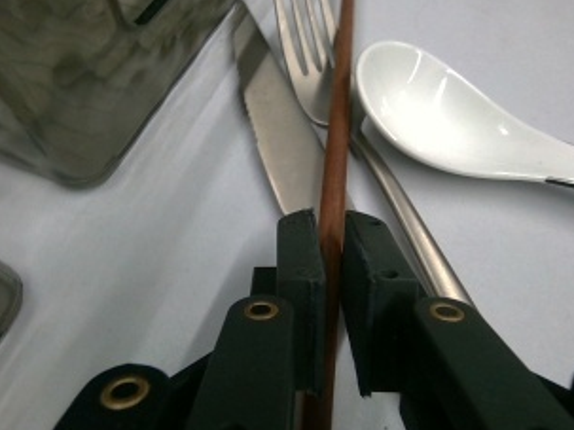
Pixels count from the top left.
Q: From where this photo was taken, how far away is the fork at x=307, y=50? No need to be exact.
A: Somewhere near 15 centimeters.
Q: If I'm looking through this camera, how far away is the brown chopstick at x=338, y=135? No need to be exact.
A: I'd estimate 13 centimeters.
Q: What depth would a depth sensor at the camera report for the white ceramic spoon at x=457, y=125? No need to be exact.
A: Somewhere near 13 centimeters.
Q: how far away is the knife at x=273, y=125 from the camera in this shot
No need to be exact.
A: It's 14 centimeters away.
Q: How far off is the spot at x=569, y=80 from whoever took this picture? No need to be exact.
A: Estimated at 16 centimeters.
Q: What distance is the spot at x=537, y=154 from the camera at? No need to be exact.
A: The depth is 13 centimeters.
Q: Depth ordering question: the spot at x=93, y=328 in front of the spot at x=434, y=330 relative to the camera? Yes or no?
A: No
Q: The spot at x=487, y=76 is less than 7 centimeters from camera, true? Yes or no?
A: No
